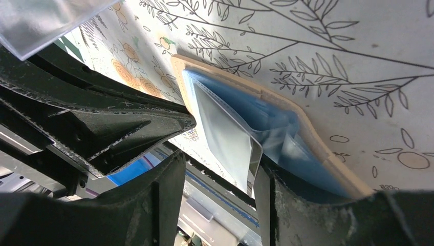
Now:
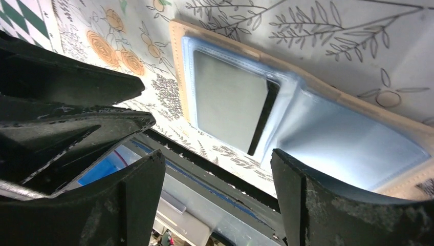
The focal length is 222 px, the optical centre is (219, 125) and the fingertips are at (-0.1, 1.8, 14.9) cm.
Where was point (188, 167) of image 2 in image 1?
[210, 183]
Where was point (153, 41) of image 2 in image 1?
[164, 73]
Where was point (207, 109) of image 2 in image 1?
[213, 137]
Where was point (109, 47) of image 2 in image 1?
[130, 74]
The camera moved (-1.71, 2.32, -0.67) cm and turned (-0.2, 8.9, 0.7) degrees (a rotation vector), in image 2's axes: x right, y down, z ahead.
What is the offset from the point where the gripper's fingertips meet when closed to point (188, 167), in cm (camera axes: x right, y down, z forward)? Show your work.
In image 1: (210, 183)
Lens distortion: small
With the camera's turn undone = (210, 183) rotated by (0.2, -8.9, -0.7) degrees = (176, 184)
Disparity in y = 184 - 167 = 17 px
Pixels from centre = 184 - 125 = 59 px
Depth = (focal length · move down - pixels from centre · move ahead) / disparity = (222 · 2.32 - 59 · (-0.67)) / 17 = (515.04 - (-39.53)) / 17 = 554.57 / 17 = 32.6 cm
Right of the camera = (x - centre x) · depth / focal length = (188 - 219) · 32.6 / 222 = -4.6 cm
Down from the camera = (y - centre y) · depth / focal length = (167 - 125) · 32.6 / 222 = 6.2 cm
Offset = (right, down, depth) - fingertips = (-4.6, 6.2, 32.6) - (-0.1, 1.8, 14.9) = (-4.5, 4.4, 17.7) cm
Between the fingers? no
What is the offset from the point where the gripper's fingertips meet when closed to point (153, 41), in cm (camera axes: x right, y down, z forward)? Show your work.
In image 1: (164, 73)
Lens distortion: small
With the camera's turn undone = (164, 73) rotated by (0.2, -8.9, -0.7) degrees = (125, 70)
Disparity in y = 70 - 41 = 29 px
Pixels from centre = 70 - 125 = -55 px
Depth = (focal length · move down - pixels from centre · move ahead) / disparity = (222 · 2.32 - (-55) · (-0.67)) / 29 = (515.04 - 36.85) / 29 = 478.19 / 29 = 16.5 cm
Right of the camera = (x - centre x) · depth / focal length = (153 - 219) · 16.5 / 222 = -4.9 cm
Down from the camera = (y - centre y) · depth / focal length = (41 - 125) · 16.5 / 222 = -6.2 cm
Offset = (right, down, depth) - fingertips = (-4.9, -6.2, 16.5) - (-0.1, 1.8, 14.9) = (-4.8, -8.0, 1.6) cm
Between the fingers? no
